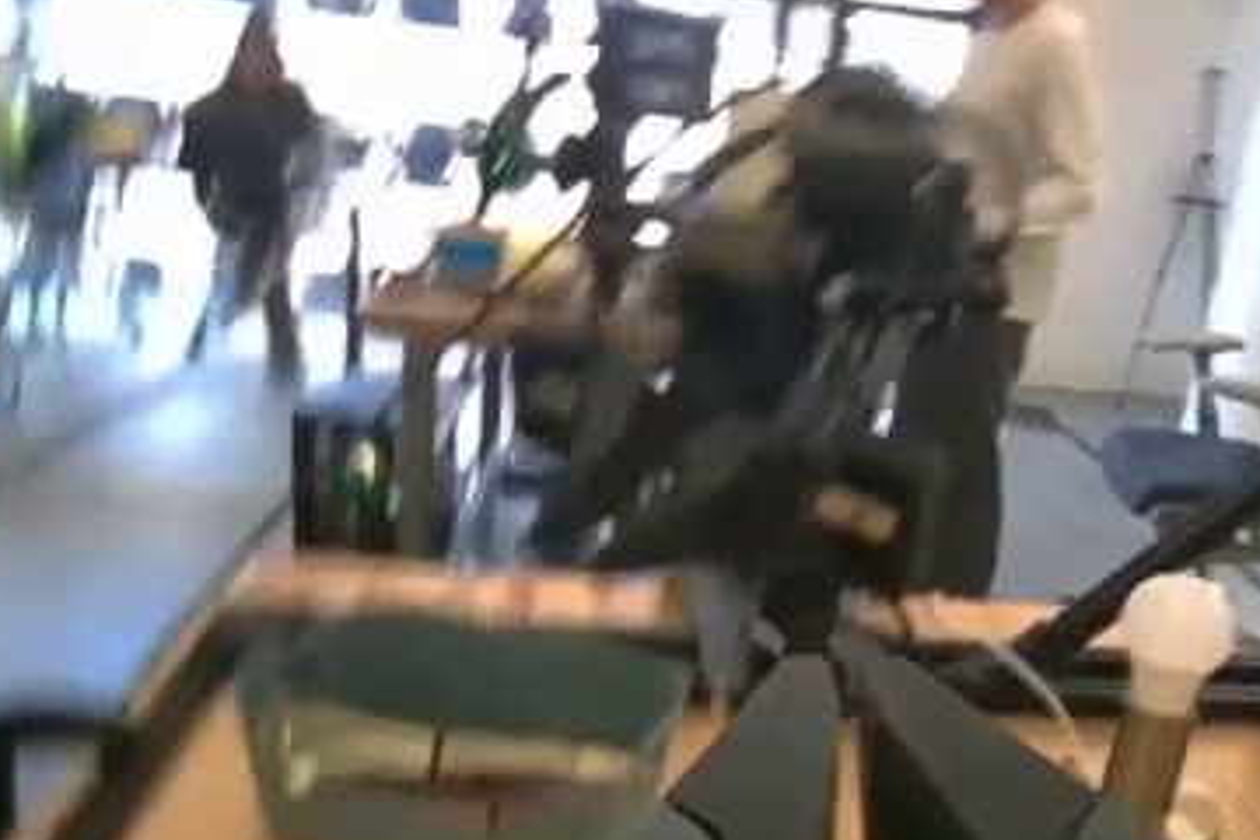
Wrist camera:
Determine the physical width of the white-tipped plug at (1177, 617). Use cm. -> Around 5.6 cm
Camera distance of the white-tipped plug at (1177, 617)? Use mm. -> Around 599 mm
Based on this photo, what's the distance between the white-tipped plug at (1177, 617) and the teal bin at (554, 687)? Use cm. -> Around 33.6 cm
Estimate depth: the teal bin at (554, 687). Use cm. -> Around 62.1 cm
